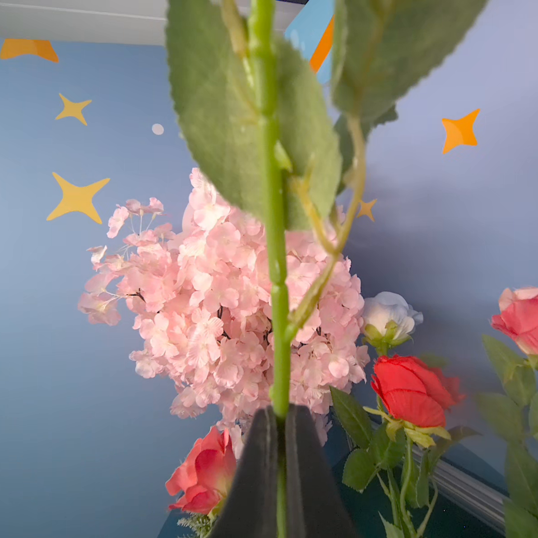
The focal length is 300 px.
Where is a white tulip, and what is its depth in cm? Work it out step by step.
Location: (387, 307)
Edges: (380, 333), (402, 297)
Size in pixels = √((402 - 380)² + (333 - 297)²) = 42 px
True size ≈ 5.4 cm
Distance = focal length × true size / size in pixels = 300 × 5.4 / 42 = 38.6 cm
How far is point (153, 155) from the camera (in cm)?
54.8
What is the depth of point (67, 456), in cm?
49.1
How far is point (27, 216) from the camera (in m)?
0.46
